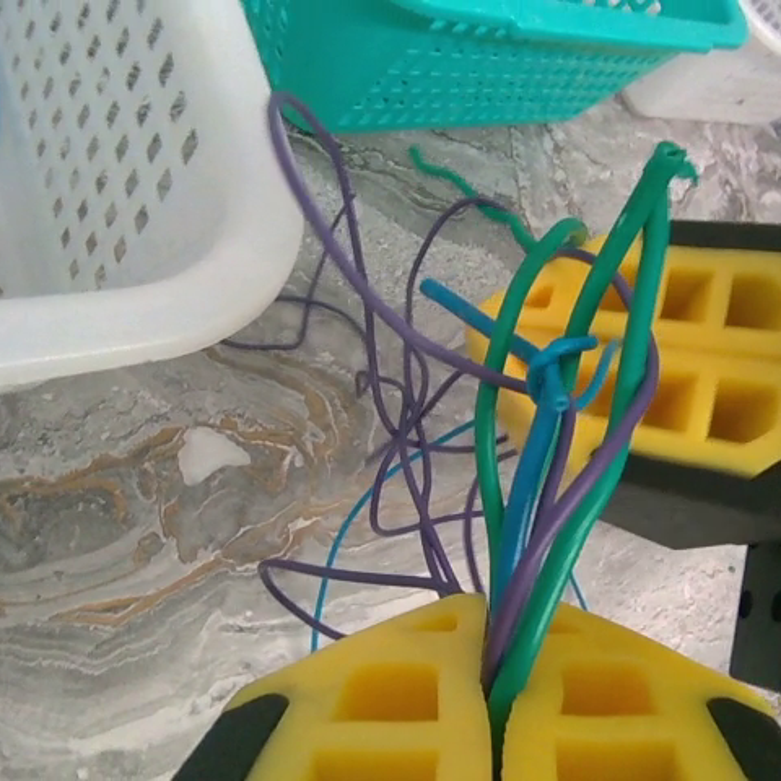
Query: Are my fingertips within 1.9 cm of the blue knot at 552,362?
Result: no
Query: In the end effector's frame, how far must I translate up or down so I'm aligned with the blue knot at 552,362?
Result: up by 4.0 cm
